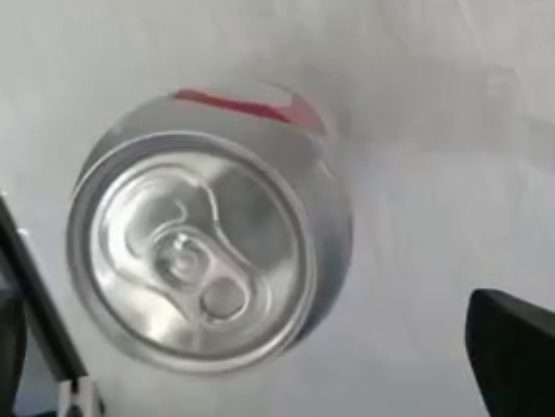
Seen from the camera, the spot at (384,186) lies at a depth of 24.6 centimetres.
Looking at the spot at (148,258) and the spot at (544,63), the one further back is the spot at (544,63).
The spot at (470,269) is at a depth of 24.9 centimetres.
